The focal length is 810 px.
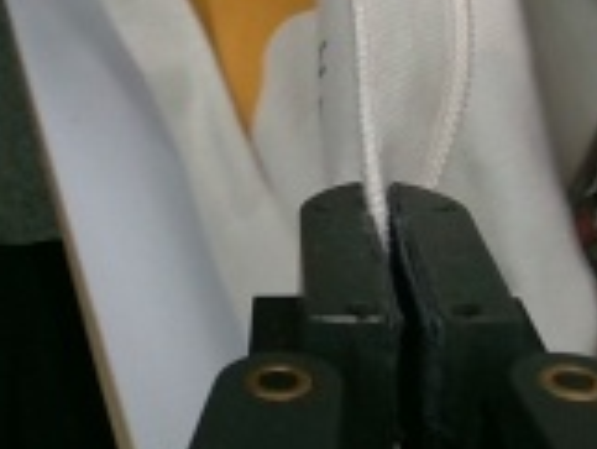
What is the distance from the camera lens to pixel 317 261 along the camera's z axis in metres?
0.09

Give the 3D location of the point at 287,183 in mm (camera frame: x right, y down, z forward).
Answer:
(-3, -11, 223)

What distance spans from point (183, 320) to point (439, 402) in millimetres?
147

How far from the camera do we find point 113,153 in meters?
0.25

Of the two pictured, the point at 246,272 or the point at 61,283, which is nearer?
the point at 246,272

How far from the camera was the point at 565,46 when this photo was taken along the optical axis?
0.800 feet

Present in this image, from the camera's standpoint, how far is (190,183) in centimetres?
23.3

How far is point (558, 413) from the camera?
0.07 metres

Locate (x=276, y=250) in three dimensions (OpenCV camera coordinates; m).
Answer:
(-0.006, 0.007, 0.219)

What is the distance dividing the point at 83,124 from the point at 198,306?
74mm

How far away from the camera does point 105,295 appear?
224 mm

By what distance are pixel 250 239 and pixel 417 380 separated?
142 millimetres

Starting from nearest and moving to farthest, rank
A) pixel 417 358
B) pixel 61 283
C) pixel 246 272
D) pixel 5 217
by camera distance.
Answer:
pixel 417 358 < pixel 246 272 < pixel 61 283 < pixel 5 217

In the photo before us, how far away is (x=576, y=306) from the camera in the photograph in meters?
0.19

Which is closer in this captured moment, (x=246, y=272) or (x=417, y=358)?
(x=417, y=358)

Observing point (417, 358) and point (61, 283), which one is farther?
point (61, 283)

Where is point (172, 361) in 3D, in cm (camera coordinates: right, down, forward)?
(-3.3, 3.6, 21.3)

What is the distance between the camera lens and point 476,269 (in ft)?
0.29

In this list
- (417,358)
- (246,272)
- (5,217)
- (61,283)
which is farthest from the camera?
(5,217)

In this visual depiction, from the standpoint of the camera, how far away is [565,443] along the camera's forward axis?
63 millimetres

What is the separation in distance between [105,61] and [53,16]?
2.9 centimetres

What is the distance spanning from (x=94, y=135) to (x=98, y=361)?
0.07 m

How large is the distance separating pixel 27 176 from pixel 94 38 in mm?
772
